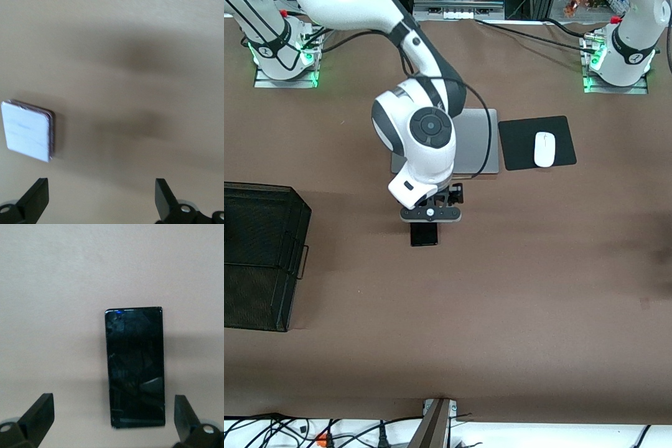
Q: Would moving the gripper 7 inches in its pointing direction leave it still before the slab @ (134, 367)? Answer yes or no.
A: no
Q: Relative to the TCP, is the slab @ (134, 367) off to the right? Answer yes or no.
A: yes
